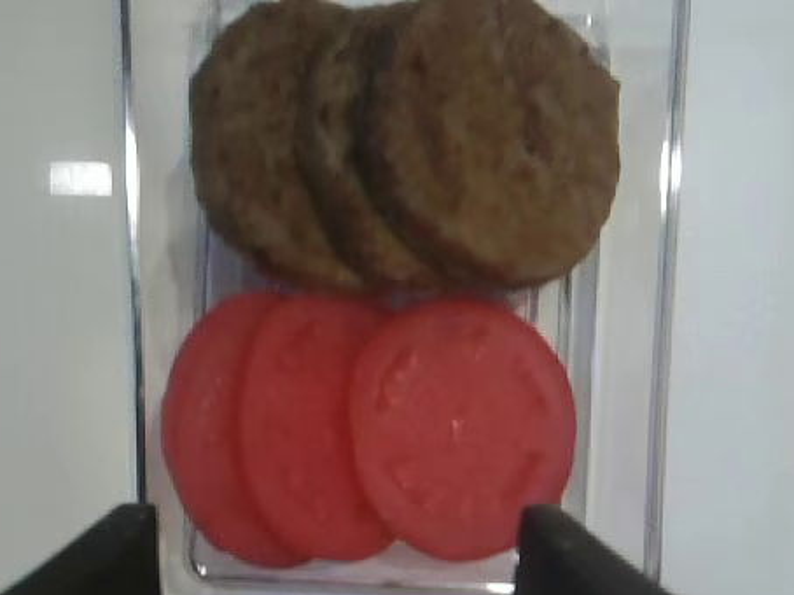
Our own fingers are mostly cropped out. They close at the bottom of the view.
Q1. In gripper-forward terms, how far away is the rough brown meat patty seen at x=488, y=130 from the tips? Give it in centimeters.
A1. 13.9

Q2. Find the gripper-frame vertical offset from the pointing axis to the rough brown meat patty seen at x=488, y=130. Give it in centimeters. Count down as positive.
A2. -4.9

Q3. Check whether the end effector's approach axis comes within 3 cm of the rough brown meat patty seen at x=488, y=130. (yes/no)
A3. no

